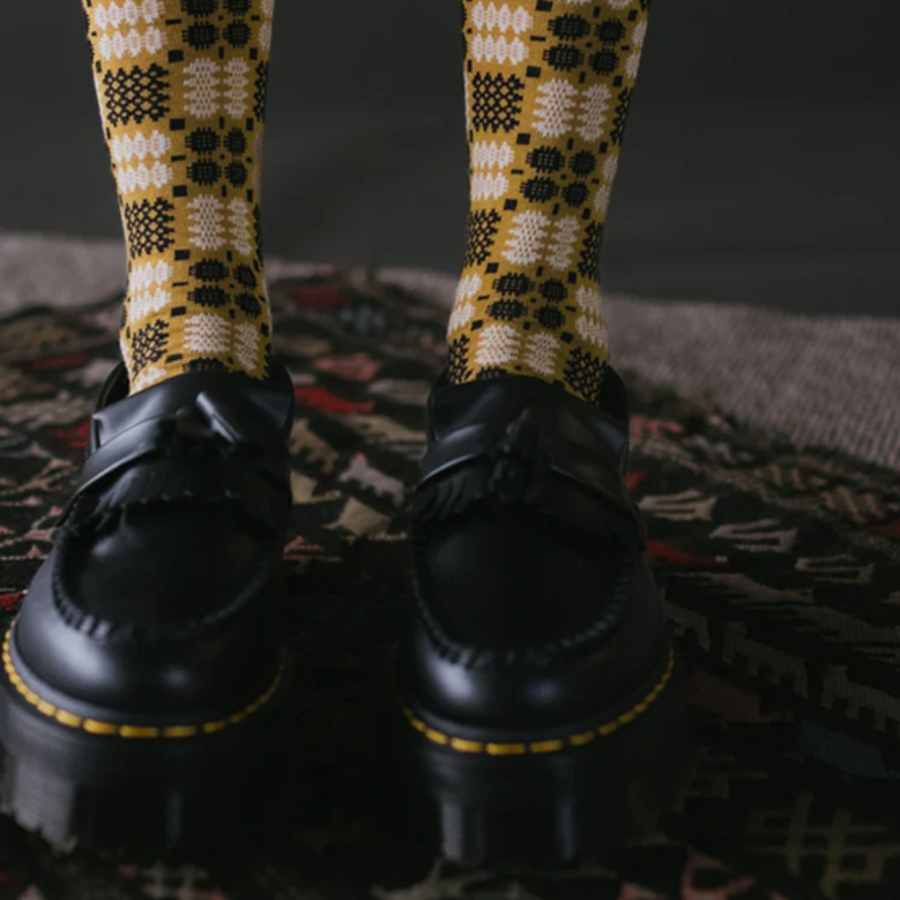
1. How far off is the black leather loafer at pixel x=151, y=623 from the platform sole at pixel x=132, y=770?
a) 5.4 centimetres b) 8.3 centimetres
a
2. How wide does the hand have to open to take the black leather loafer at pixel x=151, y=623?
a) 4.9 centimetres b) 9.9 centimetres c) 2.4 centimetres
b
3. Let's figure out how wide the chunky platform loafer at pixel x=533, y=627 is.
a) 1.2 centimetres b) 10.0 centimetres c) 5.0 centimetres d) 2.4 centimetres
b
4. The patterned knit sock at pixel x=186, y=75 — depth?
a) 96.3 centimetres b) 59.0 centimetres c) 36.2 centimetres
a
